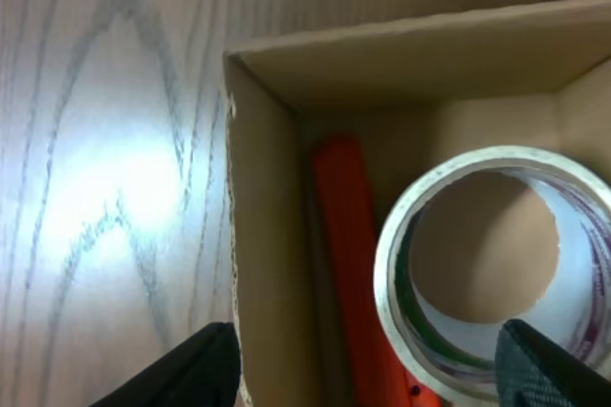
Operator: can u tell if the tape roll is left or right of gripper
Answer in a sentence.
Robot: In the photo, the tape roll is found to the right of the gripper.
Operator: How far away along the pointing direction is the tape roll from the gripper fingertips, in centimetres? Answer in a sentence.
Robot: The approach depth from the fingertips to the tape roll is about 7.0 cm.
